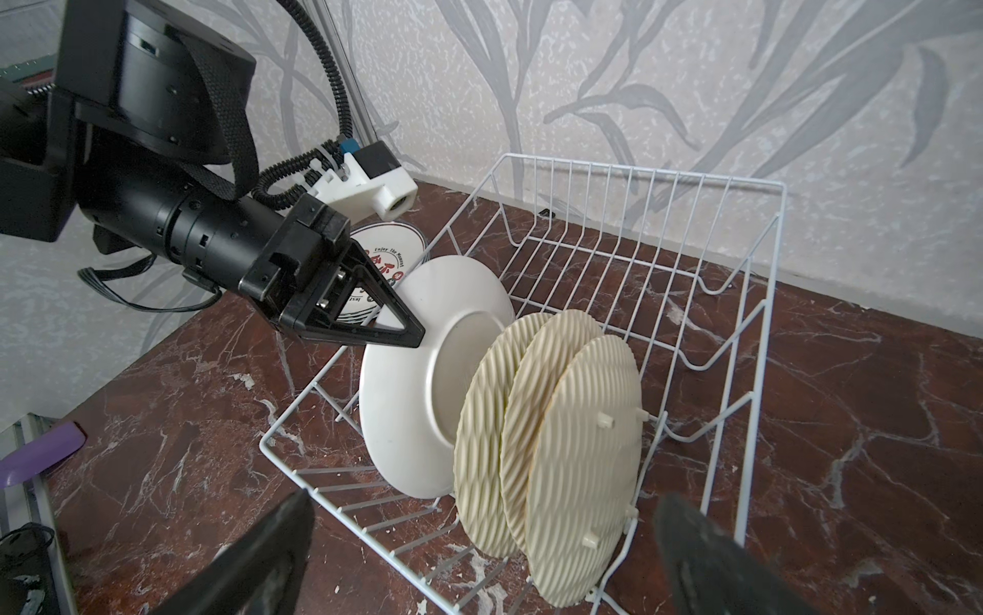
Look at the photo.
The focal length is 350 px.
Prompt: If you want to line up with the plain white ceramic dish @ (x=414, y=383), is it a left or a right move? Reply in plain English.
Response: The answer is left.

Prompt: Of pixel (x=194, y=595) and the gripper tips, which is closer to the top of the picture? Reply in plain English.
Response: The gripper tips are nearer the top of the picture than pixel (x=194, y=595).

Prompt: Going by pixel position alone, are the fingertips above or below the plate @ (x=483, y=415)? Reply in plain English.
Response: The fingertips appear below the plate @ (x=483, y=415) in the image.

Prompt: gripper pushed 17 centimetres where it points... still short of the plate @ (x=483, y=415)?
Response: no

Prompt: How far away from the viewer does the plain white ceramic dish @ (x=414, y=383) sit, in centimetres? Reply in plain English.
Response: I'd estimate 25.5 centimetres.

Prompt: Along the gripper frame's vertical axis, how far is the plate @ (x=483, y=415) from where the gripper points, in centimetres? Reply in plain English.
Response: It's 6.9 centimetres down.

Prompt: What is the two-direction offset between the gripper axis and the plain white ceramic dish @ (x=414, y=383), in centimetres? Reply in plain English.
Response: Go 5.0 centimetres left and 7.1 centimetres down.

